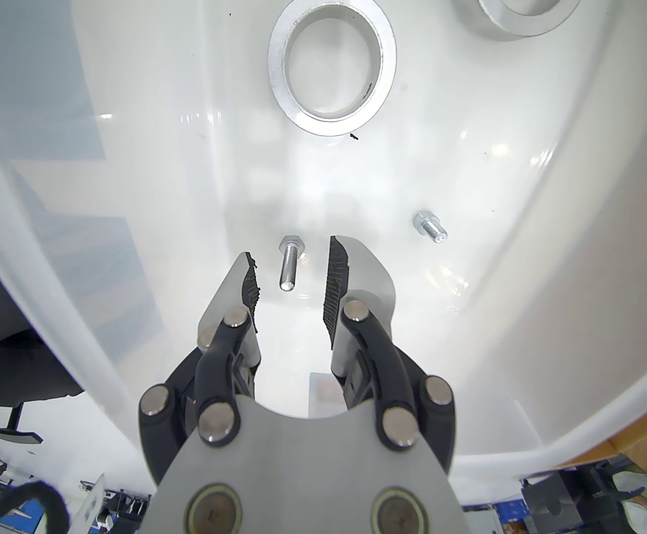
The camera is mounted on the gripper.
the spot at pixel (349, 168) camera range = 12 cm
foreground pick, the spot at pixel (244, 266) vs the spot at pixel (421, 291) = the spot at pixel (244, 266)
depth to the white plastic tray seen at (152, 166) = 13 cm
